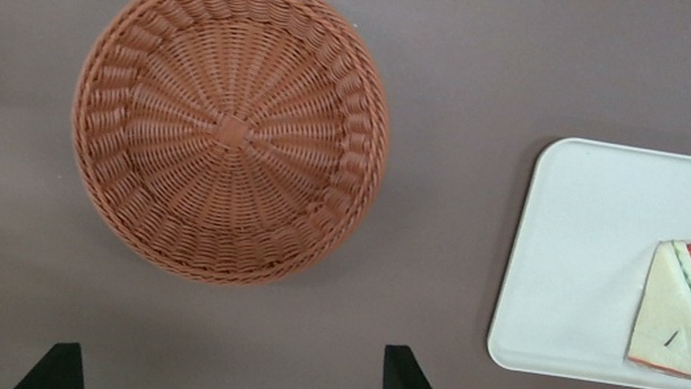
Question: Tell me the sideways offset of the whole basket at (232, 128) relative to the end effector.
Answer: 0.028 meters to the left

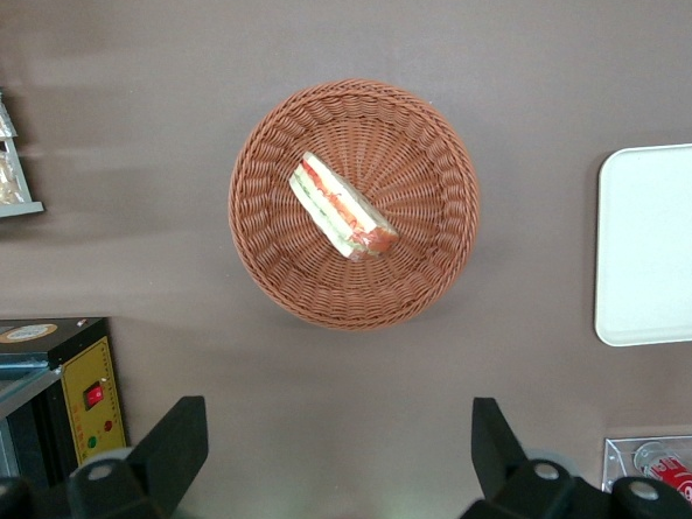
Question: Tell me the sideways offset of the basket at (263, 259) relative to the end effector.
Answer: 0.125 meters to the left

